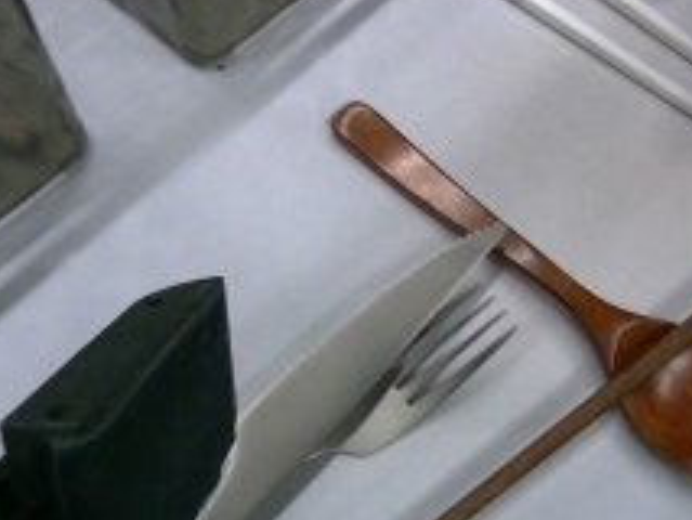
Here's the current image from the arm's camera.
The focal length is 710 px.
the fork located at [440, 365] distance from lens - 21.3 centimetres.
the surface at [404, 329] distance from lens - 20.1 centimetres.
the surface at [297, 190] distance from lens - 23.7 centimetres.
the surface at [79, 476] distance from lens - 6.6 centimetres.
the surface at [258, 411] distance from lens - 19.3 centimetres.
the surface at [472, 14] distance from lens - 27.0 centimetres.
